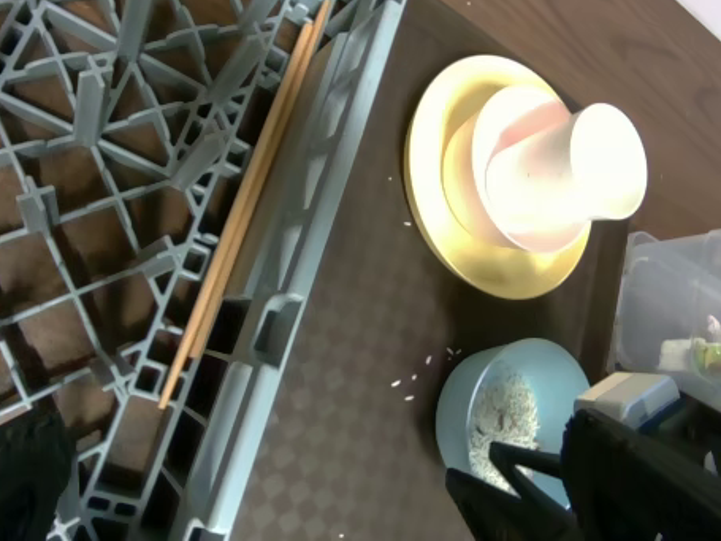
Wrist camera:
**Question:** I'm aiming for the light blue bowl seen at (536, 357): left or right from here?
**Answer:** Relative to my fingers, the light blue bowl seen at (536, 357) is on my right.

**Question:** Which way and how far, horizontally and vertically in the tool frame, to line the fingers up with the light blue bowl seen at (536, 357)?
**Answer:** The in-plane displacement from the gripper axis to the light blue bowl seen at (536, 357) amounts to 6.3 in to the right and 5.9 in down.

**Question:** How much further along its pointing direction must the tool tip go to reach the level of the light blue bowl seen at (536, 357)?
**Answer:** Moving straight along its axis, the tool tip reaches the level of the light blue bowl seen at (536, 357) after 8.8 in.

